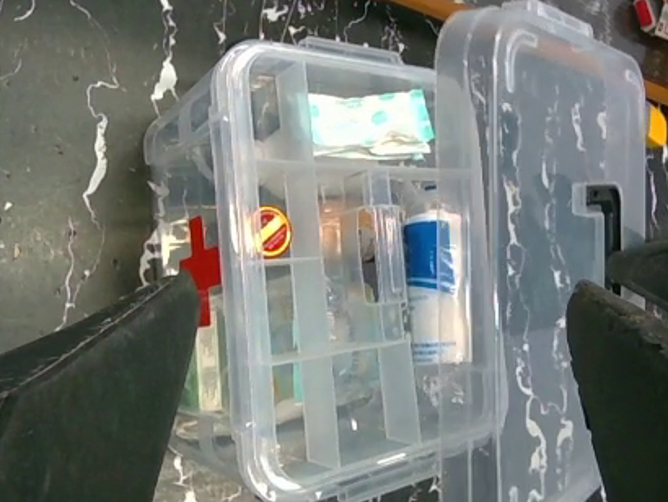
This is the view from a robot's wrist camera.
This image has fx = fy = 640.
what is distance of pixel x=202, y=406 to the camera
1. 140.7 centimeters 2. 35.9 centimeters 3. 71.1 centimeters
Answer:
2. 35.9 centimeters
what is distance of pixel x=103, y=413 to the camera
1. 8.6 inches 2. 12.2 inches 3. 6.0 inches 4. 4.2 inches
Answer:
4. 4.2 inches
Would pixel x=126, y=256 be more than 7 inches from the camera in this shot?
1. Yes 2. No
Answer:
1. Yes
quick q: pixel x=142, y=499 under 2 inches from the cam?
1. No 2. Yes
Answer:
1. No
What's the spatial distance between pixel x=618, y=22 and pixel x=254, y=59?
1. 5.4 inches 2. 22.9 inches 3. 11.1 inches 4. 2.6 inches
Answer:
2. 22.9 inches
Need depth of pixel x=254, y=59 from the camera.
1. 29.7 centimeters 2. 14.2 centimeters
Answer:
1. 29.7 centimeters
